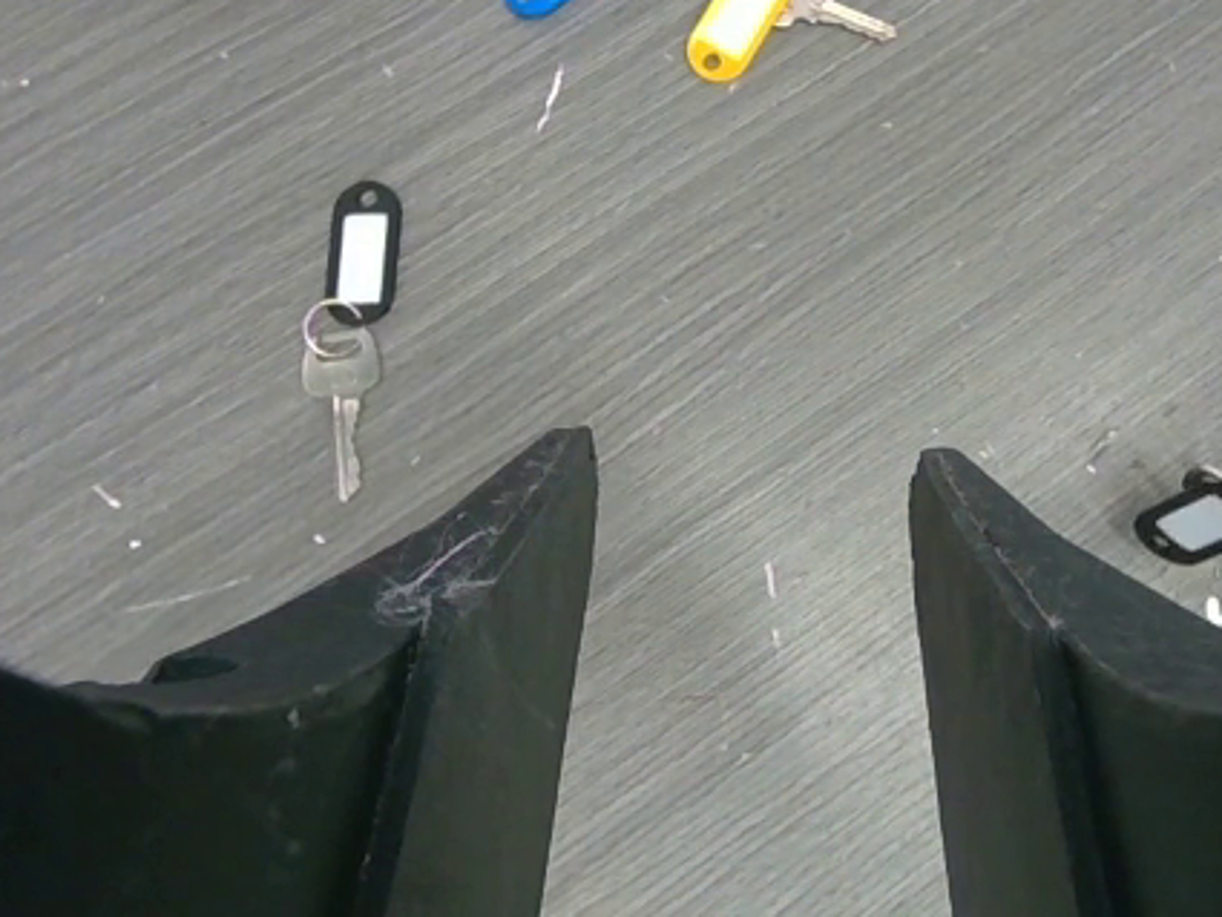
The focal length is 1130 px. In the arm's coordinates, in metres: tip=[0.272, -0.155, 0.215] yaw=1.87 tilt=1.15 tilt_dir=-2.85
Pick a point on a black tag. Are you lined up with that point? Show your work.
Black tag: at (1197, 524)
Where the gripper would land, going straight down: (740, 559)
Offset right in the image ≈ 0.134 m
Offset up in the image ≈ 0.010 m
Image right, in the arm's axes = (cos(yaw), sin(yaw)) = (cos(1.87), sin(1.87)) = (-0.295, 0.956)
Image up, in the arm's axes = (-sin(yaw), cos(yaw)) = (-0.956, -0.295)
Move = offset right × image right + offset up × image up = 0.134 × (-0.295, 0.956) + 0.010 × (-0.956, -0.295) = (-0.049, 0.125) m
Goal = tip + move = (0.272, -0.155) + (-0.049, 0.125) = (0.223, -0.030) m
Distance to move = √((-0.049)² + 0.125²) = 0.134 m
Lined up (within 0.02 m)? 0.134 ≥ 0.02, so no
